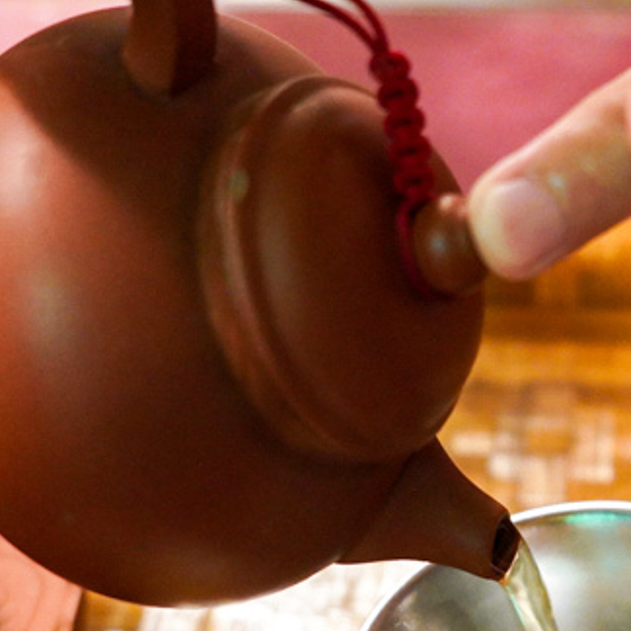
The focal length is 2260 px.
the camera and the red braided cord less than 40 cm apart?
Answer: Yes
Does the gap between the lens and the teapot handle near x=148, y=37 exceed 20 cm?
Answer: Yes
For the point at x=594, y=476 and the teapot lid, which is farther from the camera?
Answer: The point at x=594, y=476
Tell me the distance between the teapot lid near x=335, y=277 and the point at x=47, y=238. Roughly is fine.
Answer: Roughly 4 cm
What's the depth to the point at x=41, y=330? Roughly is fine.
Answer: Roughly 32 cm
What's the camera depth reading for the point at x=47, y=238? Roughly is fine.
Answer: Roughly 32 cm
